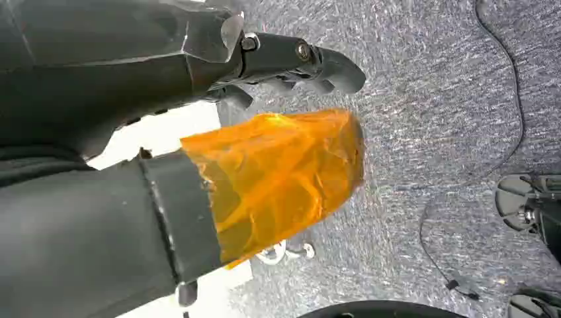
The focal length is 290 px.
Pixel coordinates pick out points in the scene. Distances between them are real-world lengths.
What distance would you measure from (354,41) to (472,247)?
1.731 ft

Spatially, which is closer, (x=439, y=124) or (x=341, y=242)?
(x=439, y=124)

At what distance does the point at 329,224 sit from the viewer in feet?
2.934

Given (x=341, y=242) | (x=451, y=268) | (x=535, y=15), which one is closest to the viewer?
(x=535, y=15)

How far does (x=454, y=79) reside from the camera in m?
0.539

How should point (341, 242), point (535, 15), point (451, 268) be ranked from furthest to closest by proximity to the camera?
point (341, 242)
point (451, 268)
point (535, 15)

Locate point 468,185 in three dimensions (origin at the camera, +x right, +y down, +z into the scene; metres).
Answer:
(0.360, 0.043, 0.564)

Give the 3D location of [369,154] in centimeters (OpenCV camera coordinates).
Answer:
(20.8, -2.4, 72.4)

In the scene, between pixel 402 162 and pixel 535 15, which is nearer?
pixel 535 15

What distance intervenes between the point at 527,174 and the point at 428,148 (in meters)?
0.175

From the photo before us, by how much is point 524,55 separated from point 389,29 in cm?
25.5

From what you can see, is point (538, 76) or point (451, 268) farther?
point (451, 268)

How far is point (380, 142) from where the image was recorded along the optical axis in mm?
692

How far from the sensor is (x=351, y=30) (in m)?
0.686

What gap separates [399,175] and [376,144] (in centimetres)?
9.3

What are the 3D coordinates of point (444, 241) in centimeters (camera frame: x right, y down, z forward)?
(34.7, 17.1, 62.5)

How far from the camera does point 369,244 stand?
0.788 meters

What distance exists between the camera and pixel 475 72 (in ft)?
1.681

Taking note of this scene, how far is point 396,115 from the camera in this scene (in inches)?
25.43

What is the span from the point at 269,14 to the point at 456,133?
2.147ft

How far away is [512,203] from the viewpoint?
0.504 meters

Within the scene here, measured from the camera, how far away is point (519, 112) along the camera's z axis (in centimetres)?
47.6

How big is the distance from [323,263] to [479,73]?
705 mm
